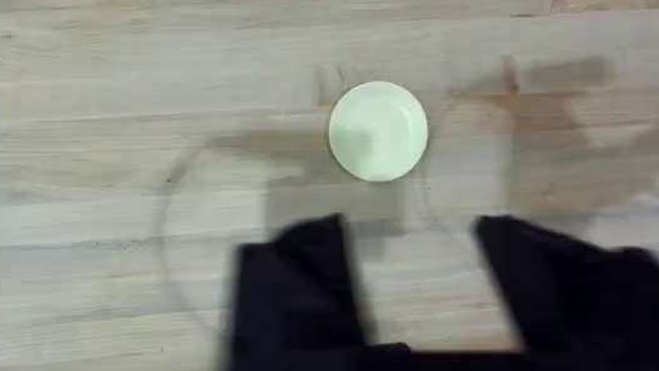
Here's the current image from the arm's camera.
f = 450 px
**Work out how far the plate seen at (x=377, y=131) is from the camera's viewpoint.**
53.2 cm, roughly.

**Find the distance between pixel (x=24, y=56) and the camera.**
Its depth is about 49.1 cm.

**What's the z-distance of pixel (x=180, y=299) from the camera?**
Pixel (x=180, y=299) sits about 51.9 cm away.

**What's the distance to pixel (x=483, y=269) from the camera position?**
Its depth is about 55.6 cm.

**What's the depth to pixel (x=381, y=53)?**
Somewhere near 53.3 cm.

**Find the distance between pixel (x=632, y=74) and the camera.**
Estimated at 56.7 cm.

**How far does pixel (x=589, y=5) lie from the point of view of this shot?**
I'd estimate 55.7 cm.

